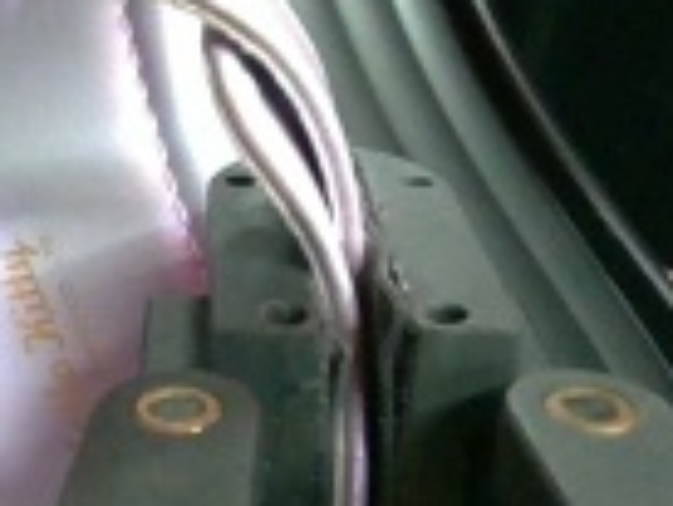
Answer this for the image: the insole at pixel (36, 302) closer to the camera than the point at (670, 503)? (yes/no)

no

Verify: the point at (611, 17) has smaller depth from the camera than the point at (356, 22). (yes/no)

no

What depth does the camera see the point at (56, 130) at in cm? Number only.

12.6

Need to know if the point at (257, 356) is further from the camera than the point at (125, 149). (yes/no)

no

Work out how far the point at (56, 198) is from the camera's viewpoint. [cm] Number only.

12.6

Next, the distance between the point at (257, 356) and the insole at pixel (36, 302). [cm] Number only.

4.5

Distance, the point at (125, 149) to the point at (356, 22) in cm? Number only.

13.4

